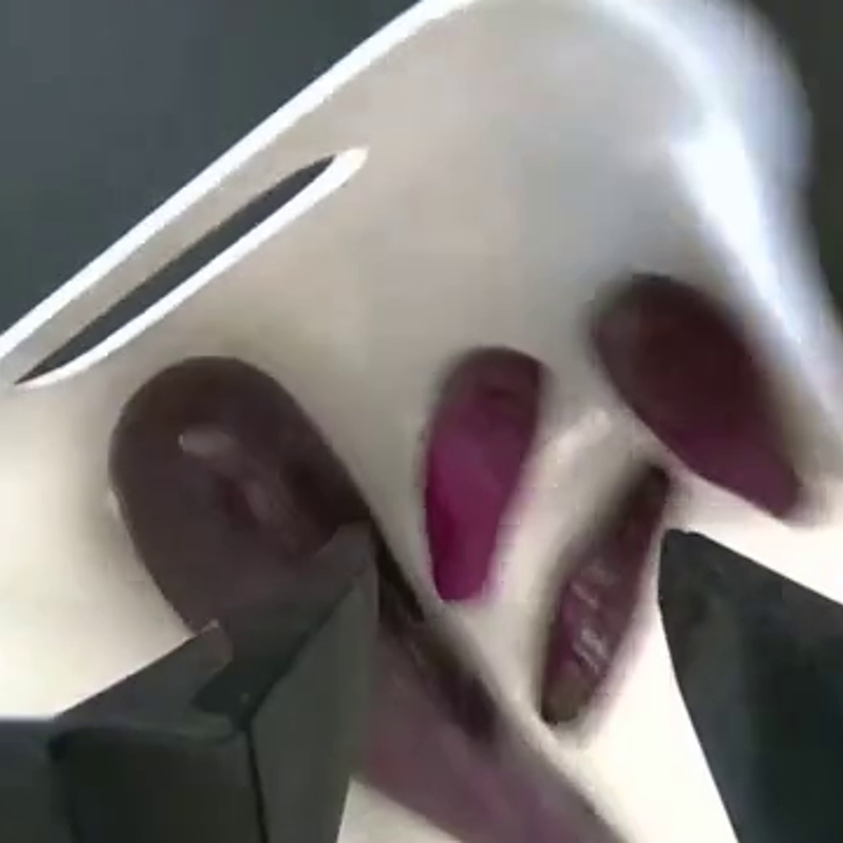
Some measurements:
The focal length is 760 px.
[INFO] the dark purple elongated vegetable @ <218, 455> forward offset from the gripper tips along the tool axis: 4 centimetres.
[INFO] lateral correction for the dark purple elongated vegetable @ <218, 455>: 5 centimetres to the left.
